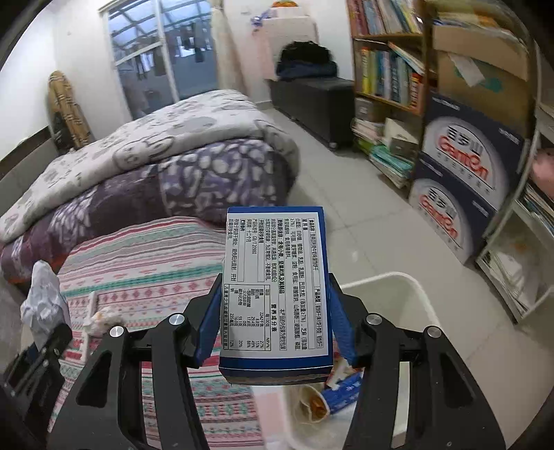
Question: From where this photo was taken, how far away is the blue packet at pixel (342, 391) (centimetres)? A rough figure will do.
Answer: 32

Question: At what distance from the camera does the pale wrapper at pixel (311, 401) appear (centimetres)? A rough figure will do.
Answer: 30

Question: Identify the one closer to the camera: the spot at pixel (403, 276) or the spot at pixel (121, 280).
Answer: spot at pixel (403, 276)

